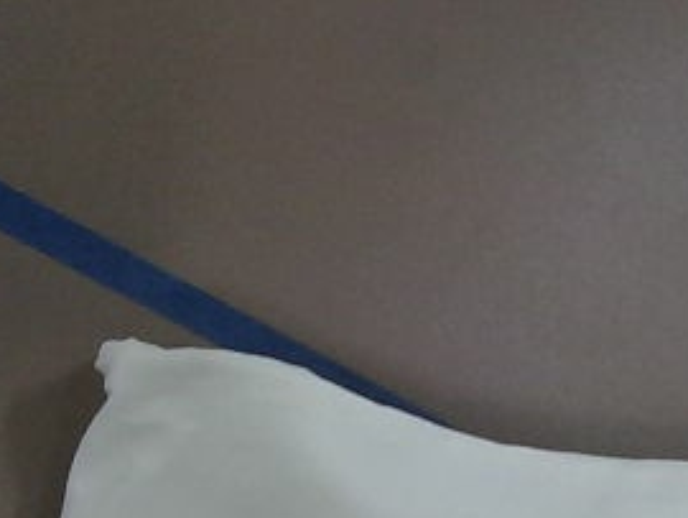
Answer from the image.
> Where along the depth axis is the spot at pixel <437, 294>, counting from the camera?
The spot at pixel <437, 294> sits about 307 mm away.
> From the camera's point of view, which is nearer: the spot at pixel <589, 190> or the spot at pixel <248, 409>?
The spot at pixel <248, 409> is closer to the camera.
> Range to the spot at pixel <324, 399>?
Its depth is about 287 mm.
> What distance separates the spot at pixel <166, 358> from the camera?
Around 279 mm.
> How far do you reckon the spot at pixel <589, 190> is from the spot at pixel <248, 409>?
About 116 mm, straight-line.
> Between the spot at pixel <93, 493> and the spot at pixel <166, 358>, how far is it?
About 35 mm apart.
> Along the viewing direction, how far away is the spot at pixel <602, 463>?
304 mm, roughly.
